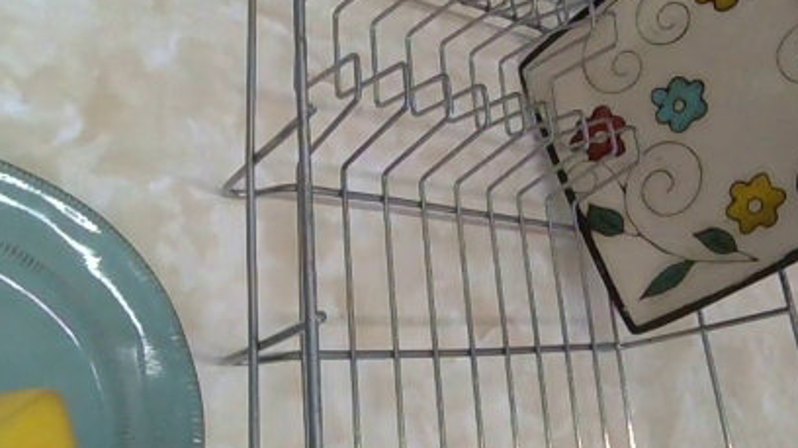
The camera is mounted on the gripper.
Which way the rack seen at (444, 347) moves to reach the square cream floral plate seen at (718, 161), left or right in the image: right.
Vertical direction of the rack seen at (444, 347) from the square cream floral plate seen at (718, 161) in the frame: down
